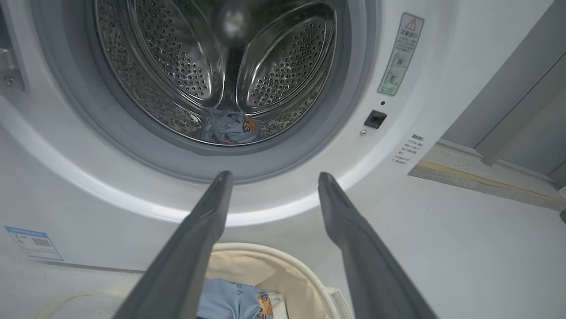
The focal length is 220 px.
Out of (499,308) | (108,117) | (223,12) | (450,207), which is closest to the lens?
(108,117)

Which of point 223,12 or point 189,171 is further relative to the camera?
point 223,12

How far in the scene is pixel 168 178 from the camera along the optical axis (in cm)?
31.8

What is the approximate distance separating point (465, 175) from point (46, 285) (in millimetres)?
1801

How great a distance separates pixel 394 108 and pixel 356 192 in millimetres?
141

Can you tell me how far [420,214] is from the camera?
0.984 metres

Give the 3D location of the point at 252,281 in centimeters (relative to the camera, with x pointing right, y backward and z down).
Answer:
(-6.0, -42.4, 25.2)

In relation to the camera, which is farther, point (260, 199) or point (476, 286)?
point (476, 286)

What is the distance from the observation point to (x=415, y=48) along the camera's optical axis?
22.8cm

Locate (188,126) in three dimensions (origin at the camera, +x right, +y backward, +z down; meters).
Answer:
(-0.155, -0.354, -0.043)

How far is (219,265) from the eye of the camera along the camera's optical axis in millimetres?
382

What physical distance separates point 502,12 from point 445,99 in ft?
0.312

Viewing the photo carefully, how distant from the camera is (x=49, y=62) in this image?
197mm

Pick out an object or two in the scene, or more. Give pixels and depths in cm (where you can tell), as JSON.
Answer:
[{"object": "warning label", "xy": [400, 55], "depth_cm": 23.2}, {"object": "clothes", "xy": [230, 301]}]

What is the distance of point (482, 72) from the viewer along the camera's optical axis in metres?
0.237

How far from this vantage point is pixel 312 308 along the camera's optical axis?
37.4 centimetres

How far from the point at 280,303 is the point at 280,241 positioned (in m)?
0.142

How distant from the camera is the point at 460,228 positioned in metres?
0.995
